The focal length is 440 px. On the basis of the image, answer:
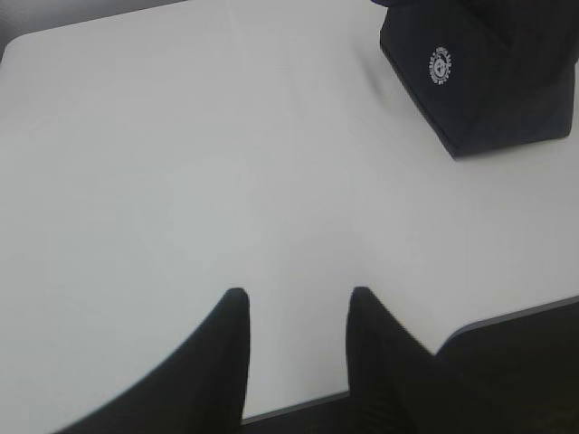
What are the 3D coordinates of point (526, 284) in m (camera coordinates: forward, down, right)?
(0.366, 0.067, 0.194)

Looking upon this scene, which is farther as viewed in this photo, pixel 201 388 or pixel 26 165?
pixel 26 165

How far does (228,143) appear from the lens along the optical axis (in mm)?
491

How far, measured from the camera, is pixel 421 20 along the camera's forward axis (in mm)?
419

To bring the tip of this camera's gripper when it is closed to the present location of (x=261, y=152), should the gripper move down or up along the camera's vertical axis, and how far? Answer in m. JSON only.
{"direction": "up", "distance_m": 0.085}

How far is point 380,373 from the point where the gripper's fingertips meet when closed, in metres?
0.042

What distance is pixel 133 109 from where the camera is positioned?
0.539 metres

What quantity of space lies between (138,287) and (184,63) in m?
0.318

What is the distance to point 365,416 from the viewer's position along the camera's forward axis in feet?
0.312

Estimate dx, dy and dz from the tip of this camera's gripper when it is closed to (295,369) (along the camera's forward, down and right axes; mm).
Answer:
(222, 96, 2)

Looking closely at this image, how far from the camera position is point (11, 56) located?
635 millimetres

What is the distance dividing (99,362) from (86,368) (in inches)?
0.43

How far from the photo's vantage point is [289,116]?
1.666ft

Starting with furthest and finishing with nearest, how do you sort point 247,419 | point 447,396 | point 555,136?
point 555,136, point 247,419, point 447,396

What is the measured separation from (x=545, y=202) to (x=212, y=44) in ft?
1.456

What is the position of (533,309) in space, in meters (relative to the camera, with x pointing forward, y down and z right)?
(0.354, 0.085, 0.192)

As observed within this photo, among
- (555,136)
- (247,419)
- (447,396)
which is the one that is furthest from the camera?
(555,136)

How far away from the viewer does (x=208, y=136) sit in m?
0.499

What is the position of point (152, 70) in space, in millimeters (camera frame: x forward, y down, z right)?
(583, -172, -179)

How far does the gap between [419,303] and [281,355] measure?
0.391 ft

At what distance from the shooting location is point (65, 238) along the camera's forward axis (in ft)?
1.423

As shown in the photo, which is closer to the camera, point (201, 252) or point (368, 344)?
point (368, 344)

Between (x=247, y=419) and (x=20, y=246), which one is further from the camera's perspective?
(x=20, y=246)

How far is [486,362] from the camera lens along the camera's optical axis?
1.075ft

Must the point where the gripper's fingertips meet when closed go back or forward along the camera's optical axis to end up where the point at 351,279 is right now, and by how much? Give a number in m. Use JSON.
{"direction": "forward", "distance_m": 0.260}

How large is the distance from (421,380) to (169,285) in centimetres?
34.6

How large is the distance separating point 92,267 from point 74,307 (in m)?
0.039
